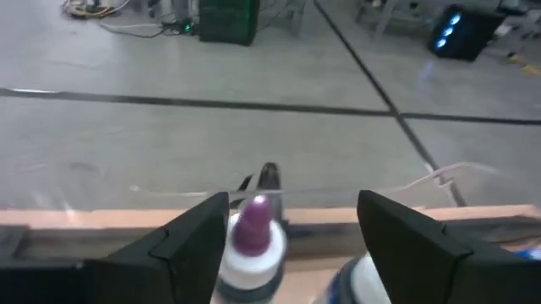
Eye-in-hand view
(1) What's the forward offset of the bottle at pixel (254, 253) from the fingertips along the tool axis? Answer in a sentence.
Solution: The forward distance from the fingertips along the gripper's axis to the bottle at pixel (254, 253) is 31 millimetres.
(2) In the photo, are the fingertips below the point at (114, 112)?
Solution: Yes.
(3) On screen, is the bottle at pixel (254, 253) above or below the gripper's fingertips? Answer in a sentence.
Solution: The bottle at pixel (254, 253) appears below the gripper's fingertips in the 2D image.
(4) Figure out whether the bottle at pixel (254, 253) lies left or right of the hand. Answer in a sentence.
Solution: With respect to the fingers, the bottle at pixel (254, 253) is located on the left.
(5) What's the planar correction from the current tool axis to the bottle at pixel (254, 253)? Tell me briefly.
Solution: Shift 20 millimetres to the left and 51 millimetres down.
